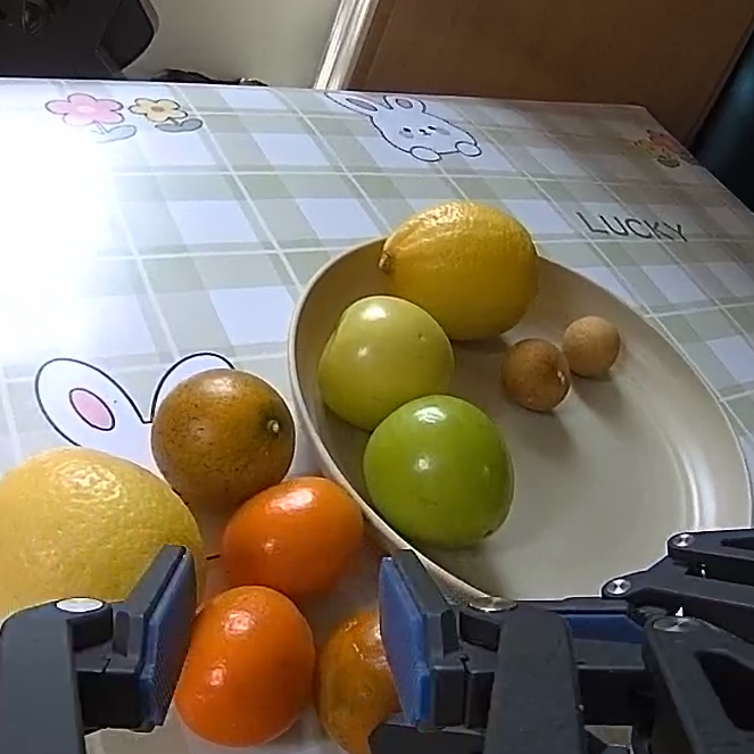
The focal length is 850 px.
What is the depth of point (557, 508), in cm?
29.5
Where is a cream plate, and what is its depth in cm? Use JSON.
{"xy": [638, 458], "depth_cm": 32.4}
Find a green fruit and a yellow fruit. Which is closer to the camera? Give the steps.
Green fruit: pixel (436, 463), depth ≈ 24.5 cm
Yellow fruit: pixel (467, 263), depth ≈ 31.1 cm
Compare the depths: 24.5 < 31.1
Answer: green fruit
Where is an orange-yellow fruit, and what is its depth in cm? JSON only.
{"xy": [246, 679], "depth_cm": 19.1}
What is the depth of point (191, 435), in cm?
23.8
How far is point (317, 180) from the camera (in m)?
0.418
